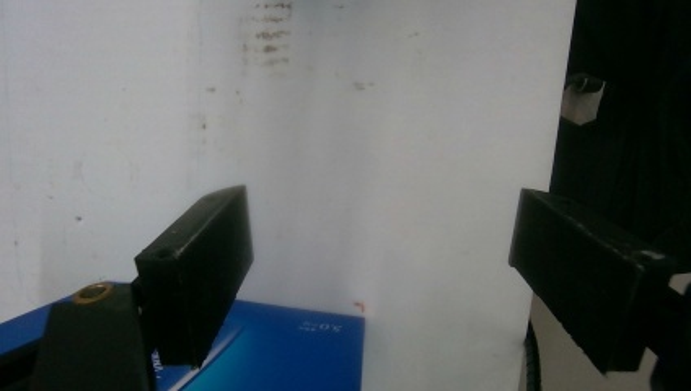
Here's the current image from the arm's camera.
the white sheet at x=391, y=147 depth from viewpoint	0.29 meters.
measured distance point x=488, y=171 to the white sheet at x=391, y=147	0.08 meters.
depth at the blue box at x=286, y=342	0.26 meters.
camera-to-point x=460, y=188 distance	0.29 meters.
